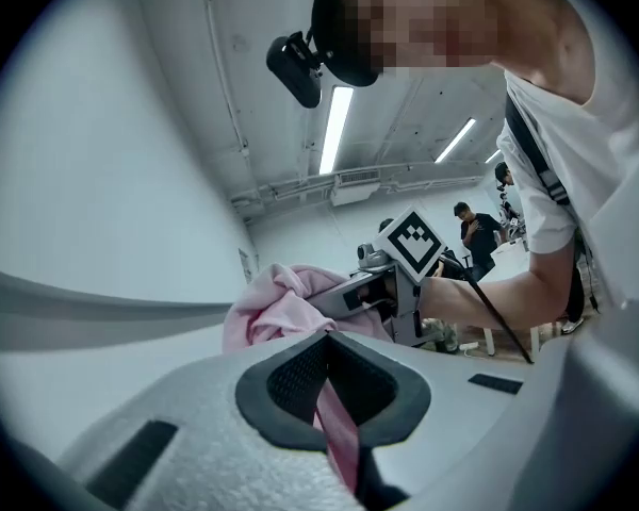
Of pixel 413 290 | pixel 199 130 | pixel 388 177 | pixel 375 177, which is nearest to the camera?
pixel 413 290

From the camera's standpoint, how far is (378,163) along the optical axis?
2.731 metres

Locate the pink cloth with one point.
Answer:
[332,408]

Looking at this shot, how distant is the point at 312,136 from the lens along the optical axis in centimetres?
190.6

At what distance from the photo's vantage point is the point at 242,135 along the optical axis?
1.267 m

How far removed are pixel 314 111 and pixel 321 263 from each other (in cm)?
226.5

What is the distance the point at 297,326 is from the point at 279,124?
2190mm

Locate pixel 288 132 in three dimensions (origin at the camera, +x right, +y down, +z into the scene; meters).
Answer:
(-0.395, -1.520, 1.696)

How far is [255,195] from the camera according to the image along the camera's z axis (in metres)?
2.272

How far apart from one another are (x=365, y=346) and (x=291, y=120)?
2.237 m

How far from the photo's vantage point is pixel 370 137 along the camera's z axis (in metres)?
2.197

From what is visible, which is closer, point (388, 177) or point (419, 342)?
point (419, 342)

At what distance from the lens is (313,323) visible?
5.27 inches

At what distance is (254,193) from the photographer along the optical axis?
2211mm

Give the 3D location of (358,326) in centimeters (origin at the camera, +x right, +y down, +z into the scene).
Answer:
(4.0, 7.3, 15.6)

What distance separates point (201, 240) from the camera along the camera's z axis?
1075mm

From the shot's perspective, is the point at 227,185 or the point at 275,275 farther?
the point at 227,185

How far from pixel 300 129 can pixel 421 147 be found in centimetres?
277.5
